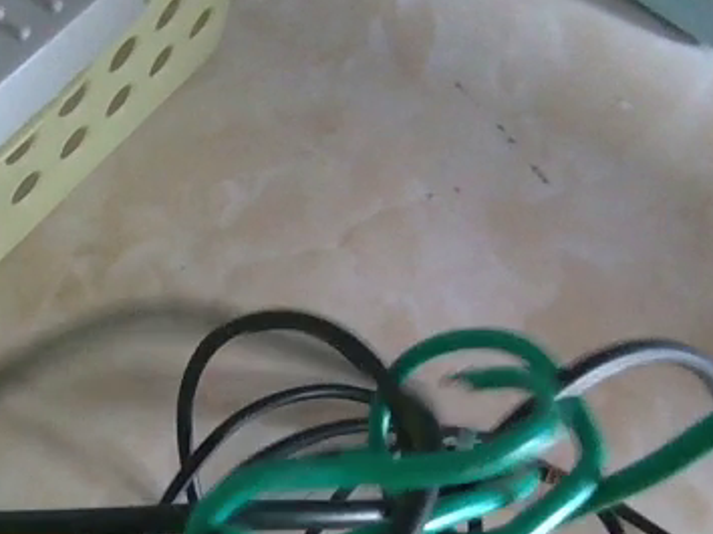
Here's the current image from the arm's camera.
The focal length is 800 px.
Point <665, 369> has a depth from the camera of 8.2 in.
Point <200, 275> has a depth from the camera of 7.3 in.
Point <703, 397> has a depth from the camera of 8.2 in.
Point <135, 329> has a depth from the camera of 6.9 in.
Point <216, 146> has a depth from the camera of 7.9 in.
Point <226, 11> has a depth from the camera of 7.8 in.
